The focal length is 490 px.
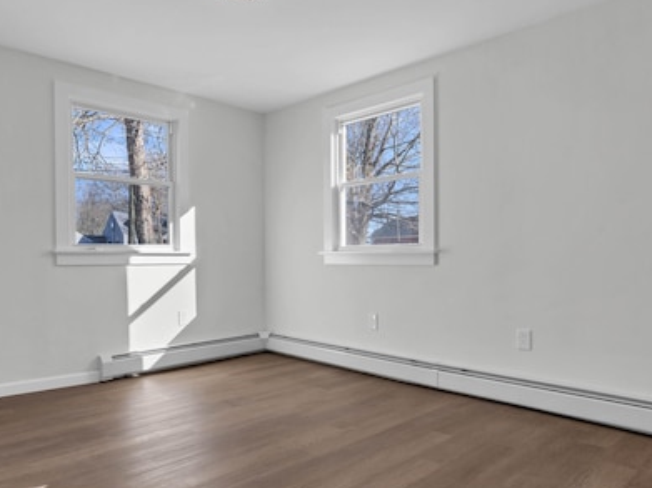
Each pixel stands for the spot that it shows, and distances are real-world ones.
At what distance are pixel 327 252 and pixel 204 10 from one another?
2.19 m

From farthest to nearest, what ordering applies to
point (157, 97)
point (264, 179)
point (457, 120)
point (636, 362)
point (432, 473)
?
point (264, 179), point (157, 97), point (457, 120), point (636, 362), point (432, 473)

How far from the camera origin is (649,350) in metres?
2.70

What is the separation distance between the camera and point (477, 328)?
3.40m

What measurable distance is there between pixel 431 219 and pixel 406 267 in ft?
1.41

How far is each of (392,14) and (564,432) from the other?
101 inches

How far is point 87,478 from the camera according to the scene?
79.9 inches

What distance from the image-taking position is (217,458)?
2.25m

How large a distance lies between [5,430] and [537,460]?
2729 mm

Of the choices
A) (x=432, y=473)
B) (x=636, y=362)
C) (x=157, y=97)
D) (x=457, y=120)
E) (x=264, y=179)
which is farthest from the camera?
(x=264, y=179)

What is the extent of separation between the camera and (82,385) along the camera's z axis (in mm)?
3573

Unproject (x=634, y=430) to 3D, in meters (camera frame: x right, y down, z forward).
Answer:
(1.62, 0.99, 2.64)

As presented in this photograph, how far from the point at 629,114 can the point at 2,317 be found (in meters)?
4.09

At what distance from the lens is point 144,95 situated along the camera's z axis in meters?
4.09

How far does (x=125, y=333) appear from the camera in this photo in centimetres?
390

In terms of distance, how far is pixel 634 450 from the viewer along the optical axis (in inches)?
94.5

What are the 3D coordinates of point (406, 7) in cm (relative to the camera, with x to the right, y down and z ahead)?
(46, -138, 293)

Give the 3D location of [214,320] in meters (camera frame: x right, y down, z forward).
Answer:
(-1.05, 0.72, 4.56)

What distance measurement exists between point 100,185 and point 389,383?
2.73 metres

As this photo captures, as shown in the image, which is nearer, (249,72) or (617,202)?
(617,202)

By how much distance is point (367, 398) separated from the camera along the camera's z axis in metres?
3.25

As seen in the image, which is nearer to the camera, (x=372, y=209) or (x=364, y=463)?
(x=364, y=463)

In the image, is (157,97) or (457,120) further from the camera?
(157,97)
